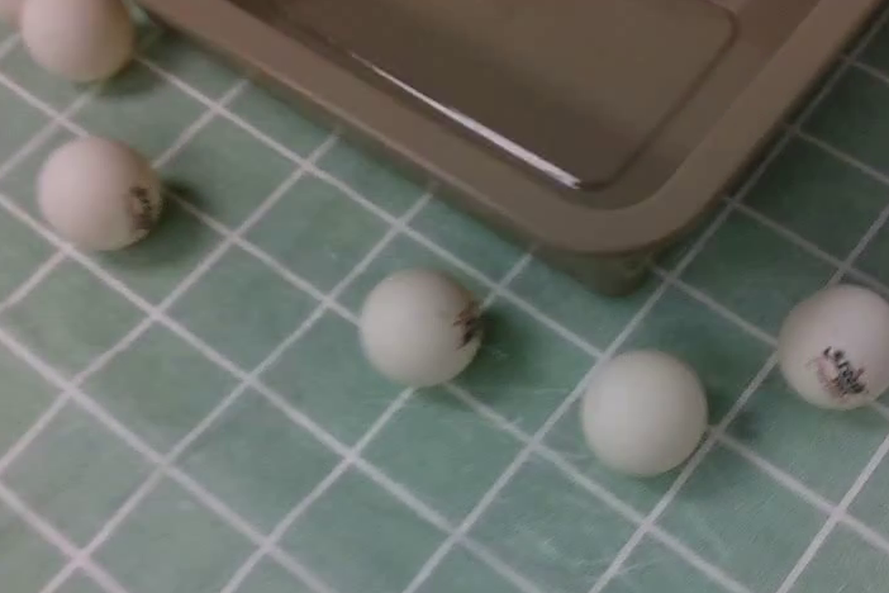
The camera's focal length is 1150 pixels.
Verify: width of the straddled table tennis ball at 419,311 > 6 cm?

No.

